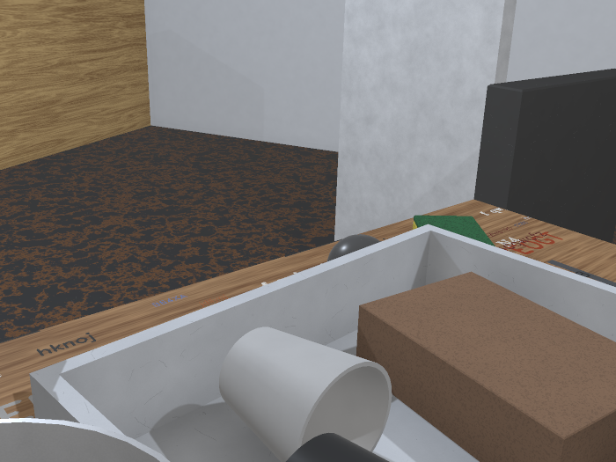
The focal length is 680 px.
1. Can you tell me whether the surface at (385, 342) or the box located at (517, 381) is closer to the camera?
box located at (517, 381)
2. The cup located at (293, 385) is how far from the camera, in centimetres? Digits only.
40.4
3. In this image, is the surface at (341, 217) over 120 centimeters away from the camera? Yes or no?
Yes
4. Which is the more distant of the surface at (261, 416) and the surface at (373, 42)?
surface at (373, 42)
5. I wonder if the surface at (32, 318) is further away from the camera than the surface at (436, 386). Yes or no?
Yes
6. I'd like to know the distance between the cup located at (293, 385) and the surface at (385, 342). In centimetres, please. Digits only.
13.3
